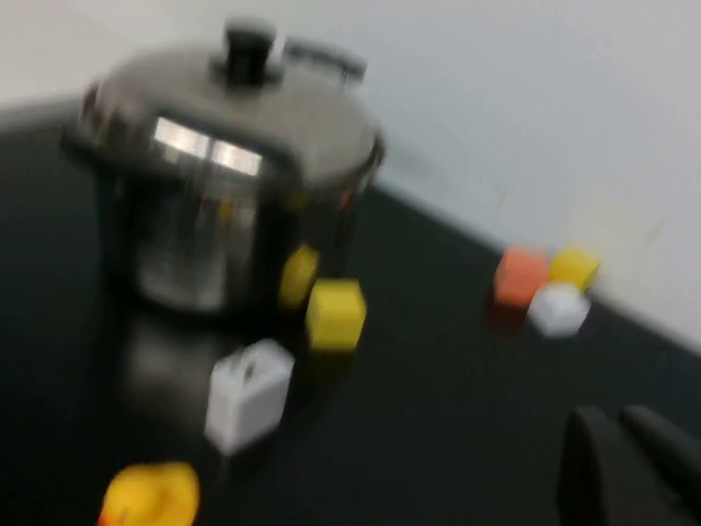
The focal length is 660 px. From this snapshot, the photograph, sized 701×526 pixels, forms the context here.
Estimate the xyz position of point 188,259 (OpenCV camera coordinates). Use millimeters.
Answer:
(-115, -13, 478)

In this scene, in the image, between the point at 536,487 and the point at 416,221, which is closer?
the point at 536,487

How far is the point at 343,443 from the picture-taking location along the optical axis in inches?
17.38

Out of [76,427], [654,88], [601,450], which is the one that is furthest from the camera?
[654,88]

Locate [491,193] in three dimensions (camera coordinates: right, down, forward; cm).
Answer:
(15.0, -8.8, 70.1)

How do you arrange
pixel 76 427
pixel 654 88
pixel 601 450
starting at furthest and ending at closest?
pixel 654 88 > pixel 76 427 > pixel 601 450

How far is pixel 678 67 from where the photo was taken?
554 millimetres

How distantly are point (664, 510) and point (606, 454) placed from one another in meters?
0.014

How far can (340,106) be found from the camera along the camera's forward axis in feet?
1.723

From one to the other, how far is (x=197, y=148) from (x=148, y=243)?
89mm

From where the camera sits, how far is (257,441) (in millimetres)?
427

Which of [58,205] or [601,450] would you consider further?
[58,205]

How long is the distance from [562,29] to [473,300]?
0.255 m

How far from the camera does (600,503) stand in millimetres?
90

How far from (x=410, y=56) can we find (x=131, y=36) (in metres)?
0.472

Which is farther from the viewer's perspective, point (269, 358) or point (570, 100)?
point (570, 100)

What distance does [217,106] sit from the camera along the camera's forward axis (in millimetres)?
456

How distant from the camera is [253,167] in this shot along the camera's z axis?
1.441ft

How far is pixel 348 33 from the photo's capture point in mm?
731

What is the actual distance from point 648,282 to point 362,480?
14.69 inches

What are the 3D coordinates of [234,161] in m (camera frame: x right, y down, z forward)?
(-0.074, -0.076, 0.436)

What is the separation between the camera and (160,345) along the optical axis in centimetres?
47.5

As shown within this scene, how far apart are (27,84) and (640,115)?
67.7 centimetres
